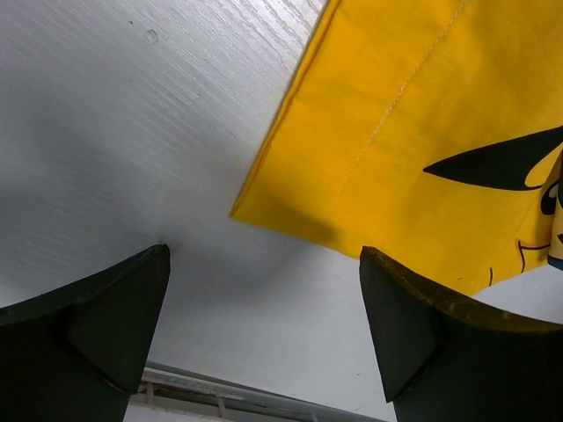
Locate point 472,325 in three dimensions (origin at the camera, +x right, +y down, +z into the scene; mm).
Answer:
(37, 21, 63)

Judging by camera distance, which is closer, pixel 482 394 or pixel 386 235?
pixel 482 394

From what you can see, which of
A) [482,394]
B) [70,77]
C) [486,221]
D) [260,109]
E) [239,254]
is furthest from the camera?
[486,221]

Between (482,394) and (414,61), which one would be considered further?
(414,61)

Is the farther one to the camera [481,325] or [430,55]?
[430,55]

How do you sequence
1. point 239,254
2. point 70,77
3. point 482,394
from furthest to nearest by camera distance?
point 239,254
point 70,77
point 482,394

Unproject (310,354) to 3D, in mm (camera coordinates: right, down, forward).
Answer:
(22, 89, 217)

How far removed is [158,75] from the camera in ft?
0.380

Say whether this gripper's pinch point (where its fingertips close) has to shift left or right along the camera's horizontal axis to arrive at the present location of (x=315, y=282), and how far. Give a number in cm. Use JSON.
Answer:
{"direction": "right", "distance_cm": 2.7}

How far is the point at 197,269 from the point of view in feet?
0.525

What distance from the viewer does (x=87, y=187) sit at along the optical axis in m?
0.127

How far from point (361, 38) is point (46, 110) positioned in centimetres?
11.3

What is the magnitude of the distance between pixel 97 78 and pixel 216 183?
2.18 inches

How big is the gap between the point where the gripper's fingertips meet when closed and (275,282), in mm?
35

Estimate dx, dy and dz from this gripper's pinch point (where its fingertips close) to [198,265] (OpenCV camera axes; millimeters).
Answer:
(-30, 7, 9)

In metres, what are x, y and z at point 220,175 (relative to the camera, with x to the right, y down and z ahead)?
(-0.022, -0.016, 0.140)

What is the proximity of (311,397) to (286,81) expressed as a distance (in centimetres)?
21.4

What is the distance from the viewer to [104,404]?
95 mm

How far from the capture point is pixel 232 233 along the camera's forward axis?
15.6cm

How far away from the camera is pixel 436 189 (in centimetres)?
17.7

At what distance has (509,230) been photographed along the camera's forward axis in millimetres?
210

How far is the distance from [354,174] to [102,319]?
11.5cm

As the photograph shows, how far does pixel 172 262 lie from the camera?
6.07 inches

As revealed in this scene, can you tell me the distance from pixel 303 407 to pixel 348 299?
0.104 m

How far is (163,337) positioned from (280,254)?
73 mm

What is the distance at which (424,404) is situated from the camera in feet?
0.279

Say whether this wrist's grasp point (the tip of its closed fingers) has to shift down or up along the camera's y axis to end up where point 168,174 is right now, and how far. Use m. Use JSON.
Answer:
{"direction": "up", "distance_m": 0.032}
